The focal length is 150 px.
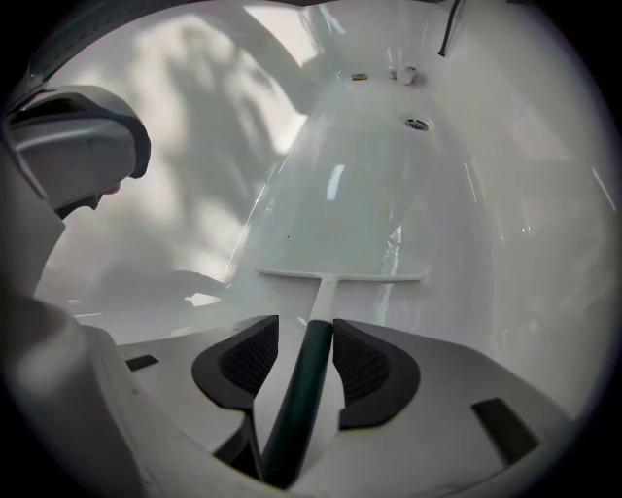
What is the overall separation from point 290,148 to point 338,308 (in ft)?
1.225

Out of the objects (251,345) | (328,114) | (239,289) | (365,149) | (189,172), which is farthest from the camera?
(328,114)

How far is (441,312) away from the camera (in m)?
0.156

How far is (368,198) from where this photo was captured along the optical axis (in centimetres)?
23.8

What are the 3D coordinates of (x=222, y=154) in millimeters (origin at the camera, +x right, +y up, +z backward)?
(-151, 157, -202)

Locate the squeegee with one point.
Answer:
[314, 320]

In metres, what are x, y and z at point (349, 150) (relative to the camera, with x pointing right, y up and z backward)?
(0.084, 0.214, -0.286)

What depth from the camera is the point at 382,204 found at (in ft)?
0.751

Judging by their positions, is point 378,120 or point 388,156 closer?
point 388,156

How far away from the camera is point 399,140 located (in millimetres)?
265

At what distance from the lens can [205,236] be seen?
20.4 cm

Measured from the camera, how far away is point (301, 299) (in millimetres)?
205

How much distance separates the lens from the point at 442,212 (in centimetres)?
19.6

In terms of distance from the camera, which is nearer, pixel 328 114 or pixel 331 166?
pixel 331 166

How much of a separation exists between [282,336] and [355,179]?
0.962 feet

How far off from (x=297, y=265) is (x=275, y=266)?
0.039 m

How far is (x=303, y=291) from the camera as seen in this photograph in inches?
8.22

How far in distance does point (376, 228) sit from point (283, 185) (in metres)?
0.203
